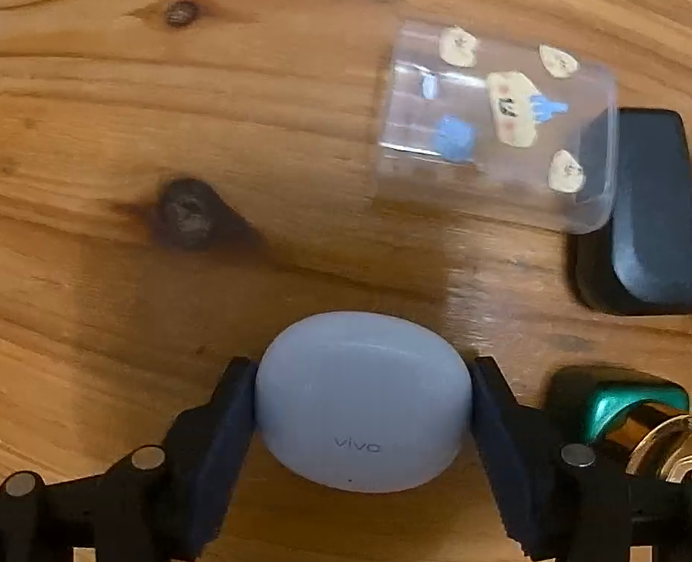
What depth does the camera see the spot at pixel <145, 229> at in meters? Use a full sentence. Measured from the camera, the spot at pixel <145, 229> is 0.125m away.
Between the spot at pixel <545, 330> and the spot at pixel <145, 228>, what's the distance in meters? Use a full sentence. The spot at pixel <145, 228> lies at a distance from the spot at pixel <545, 330> of about 0.120m.
How far from the camera would you say the spot at pixel <153, 88> is in meters? Use a full sentence. The distance between the lens and the spot at pixel <153, 88> is 0.125m.
